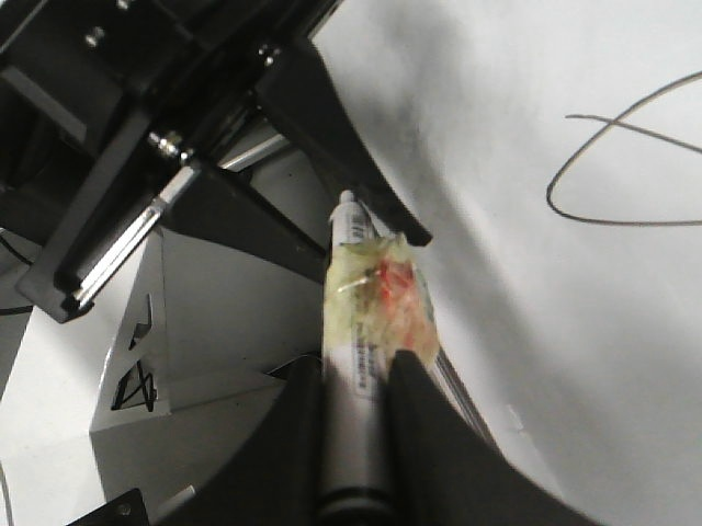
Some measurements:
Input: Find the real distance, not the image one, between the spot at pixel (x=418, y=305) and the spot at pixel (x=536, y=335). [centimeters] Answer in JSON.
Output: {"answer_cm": 12.6}
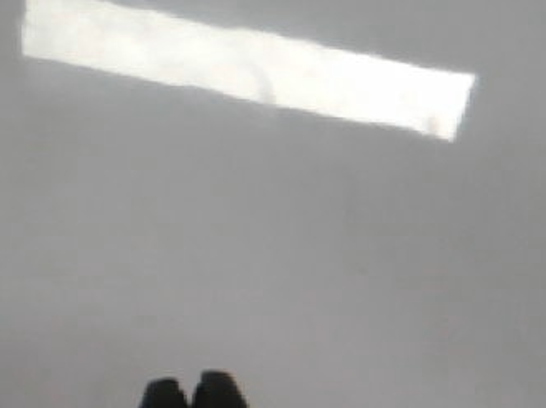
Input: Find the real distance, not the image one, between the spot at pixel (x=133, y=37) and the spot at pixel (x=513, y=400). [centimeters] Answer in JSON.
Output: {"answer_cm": 13.5}
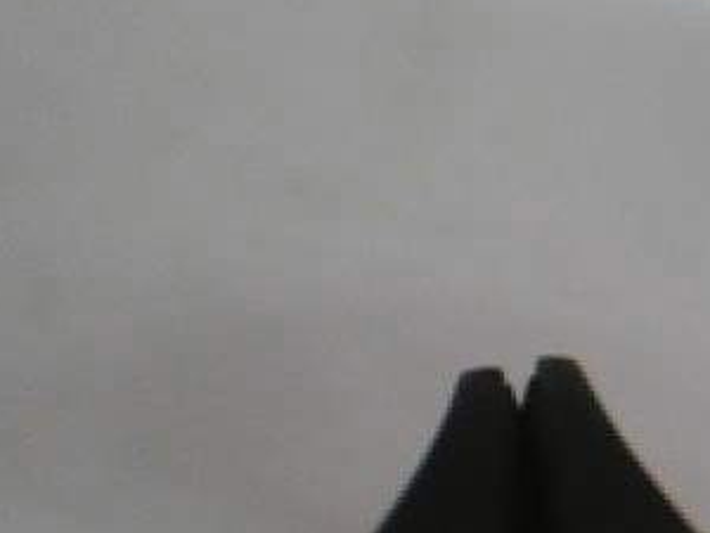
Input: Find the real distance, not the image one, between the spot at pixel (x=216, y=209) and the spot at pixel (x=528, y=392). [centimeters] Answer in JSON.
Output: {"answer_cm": 11.3}
